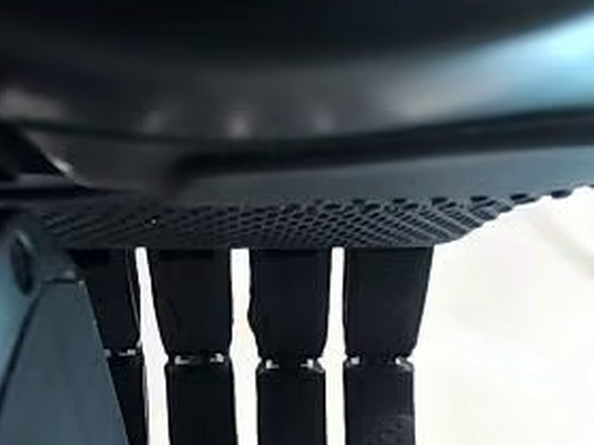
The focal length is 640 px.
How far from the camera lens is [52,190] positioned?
6.2 centimetres

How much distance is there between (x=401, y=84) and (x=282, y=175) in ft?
0.048

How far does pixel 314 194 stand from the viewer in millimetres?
70

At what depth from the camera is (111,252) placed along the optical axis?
0.116 meters

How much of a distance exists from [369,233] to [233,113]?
0.039m

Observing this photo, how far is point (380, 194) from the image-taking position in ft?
0.234

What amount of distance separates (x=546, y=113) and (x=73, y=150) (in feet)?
0.141

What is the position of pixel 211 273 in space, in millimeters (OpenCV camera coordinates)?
(-18, 11, 131)

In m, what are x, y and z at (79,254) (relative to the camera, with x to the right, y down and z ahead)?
(-0.038, 0.006, 0.112)

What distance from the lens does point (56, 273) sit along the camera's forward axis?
0.195 ft

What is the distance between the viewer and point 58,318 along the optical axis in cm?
6.0

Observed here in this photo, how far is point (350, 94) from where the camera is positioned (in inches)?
2.25

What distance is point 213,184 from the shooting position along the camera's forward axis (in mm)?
64

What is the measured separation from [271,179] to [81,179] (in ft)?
0.060

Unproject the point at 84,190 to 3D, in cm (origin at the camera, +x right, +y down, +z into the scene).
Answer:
(-2.1, -0.3, 6.3)

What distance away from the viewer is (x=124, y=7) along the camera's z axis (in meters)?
0.051

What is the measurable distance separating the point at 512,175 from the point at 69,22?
0.045 metres
